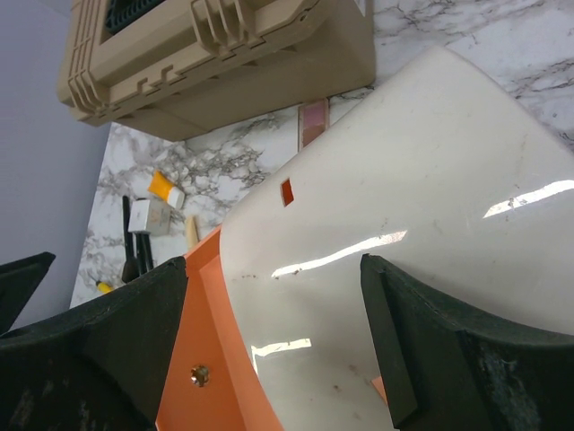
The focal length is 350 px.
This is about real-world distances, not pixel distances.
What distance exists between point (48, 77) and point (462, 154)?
3.104 ft

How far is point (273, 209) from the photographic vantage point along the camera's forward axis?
19.8cm

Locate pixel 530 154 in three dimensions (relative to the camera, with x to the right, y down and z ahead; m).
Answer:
(0.088, -0.023, 0.126)

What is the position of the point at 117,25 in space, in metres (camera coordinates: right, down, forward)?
(-0.209, -0.234, 0.423)

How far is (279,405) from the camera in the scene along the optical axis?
169 mm

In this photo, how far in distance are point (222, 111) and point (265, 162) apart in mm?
103

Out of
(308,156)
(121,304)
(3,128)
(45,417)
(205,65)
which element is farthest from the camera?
(3,128)

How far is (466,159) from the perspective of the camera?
13.8 cm

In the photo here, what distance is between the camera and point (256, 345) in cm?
17.8

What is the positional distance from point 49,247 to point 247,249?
32.58 inches

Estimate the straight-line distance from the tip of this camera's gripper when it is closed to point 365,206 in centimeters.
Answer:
4.8

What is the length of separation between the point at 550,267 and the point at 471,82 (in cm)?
8.0

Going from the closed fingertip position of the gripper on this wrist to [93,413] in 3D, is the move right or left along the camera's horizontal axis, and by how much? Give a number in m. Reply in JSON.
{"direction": "left", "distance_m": 0.038}

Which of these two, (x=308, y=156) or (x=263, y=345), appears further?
(x=308, y=156)

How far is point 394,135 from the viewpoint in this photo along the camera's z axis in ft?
0.536

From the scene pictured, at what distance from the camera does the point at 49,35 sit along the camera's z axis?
0.787 m

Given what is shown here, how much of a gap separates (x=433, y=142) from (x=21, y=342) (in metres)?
0.150

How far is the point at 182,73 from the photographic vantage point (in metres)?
0.392

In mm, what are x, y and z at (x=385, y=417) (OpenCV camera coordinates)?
(41, 85, 149)

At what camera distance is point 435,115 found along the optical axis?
6.00 inches

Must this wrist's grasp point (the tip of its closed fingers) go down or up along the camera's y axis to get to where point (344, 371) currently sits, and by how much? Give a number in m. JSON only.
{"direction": "down", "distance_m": 0.048}

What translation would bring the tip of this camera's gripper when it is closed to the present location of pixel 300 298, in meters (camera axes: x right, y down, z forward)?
(0.011, 0.019, 0.020)

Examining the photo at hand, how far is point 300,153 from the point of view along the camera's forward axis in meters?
0.217

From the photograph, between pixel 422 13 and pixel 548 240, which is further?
pixel 422 13

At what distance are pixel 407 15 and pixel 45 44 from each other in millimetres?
788

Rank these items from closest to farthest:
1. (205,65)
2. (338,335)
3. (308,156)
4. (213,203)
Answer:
(338,335)
(308,156)
(205,65)
(213,203)

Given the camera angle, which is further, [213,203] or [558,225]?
[213,203]
